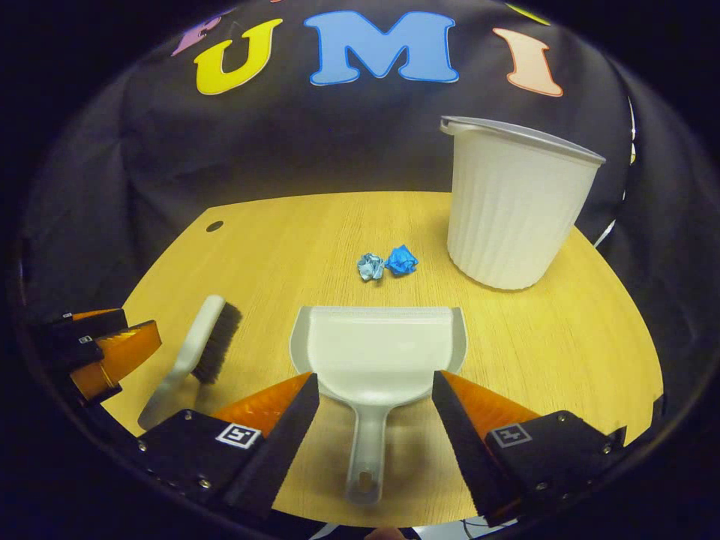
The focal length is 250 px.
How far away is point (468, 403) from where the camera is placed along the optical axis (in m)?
0.095

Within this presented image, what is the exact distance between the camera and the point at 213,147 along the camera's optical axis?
499 mm

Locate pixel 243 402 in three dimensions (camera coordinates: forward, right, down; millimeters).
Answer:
(97, -63, 77)

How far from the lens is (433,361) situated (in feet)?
0.726

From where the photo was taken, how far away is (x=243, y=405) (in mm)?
93

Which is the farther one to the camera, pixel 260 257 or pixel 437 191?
pixel 437 191

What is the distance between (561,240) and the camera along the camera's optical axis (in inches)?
8.31

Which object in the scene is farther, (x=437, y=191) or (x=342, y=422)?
(x=437, y=191)

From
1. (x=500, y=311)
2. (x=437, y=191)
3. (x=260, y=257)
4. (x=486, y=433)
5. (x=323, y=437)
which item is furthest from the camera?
(x=437, y=191)

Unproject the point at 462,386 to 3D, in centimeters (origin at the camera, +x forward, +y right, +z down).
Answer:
(11.3, 5.8, 7.6)

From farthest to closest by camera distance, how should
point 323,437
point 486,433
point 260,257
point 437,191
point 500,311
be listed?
point 437,191
point 260,257
point 500,311
point 323,437
point 486,433

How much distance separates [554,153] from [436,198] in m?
0.404

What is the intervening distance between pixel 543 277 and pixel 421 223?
25.2cm

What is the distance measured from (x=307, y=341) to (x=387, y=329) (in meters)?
0.089

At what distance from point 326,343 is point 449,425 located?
0.175 metres

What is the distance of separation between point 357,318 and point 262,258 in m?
0.230

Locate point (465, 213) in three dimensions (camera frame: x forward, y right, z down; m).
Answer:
(0.260, 0.125, -0.078)

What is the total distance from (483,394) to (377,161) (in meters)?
0.577

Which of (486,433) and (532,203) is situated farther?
(532,203)

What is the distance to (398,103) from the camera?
41.1 cm

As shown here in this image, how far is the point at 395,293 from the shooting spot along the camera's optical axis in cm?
30.8

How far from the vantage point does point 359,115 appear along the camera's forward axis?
1.466 feet

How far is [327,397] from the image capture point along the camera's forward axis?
0.679ft
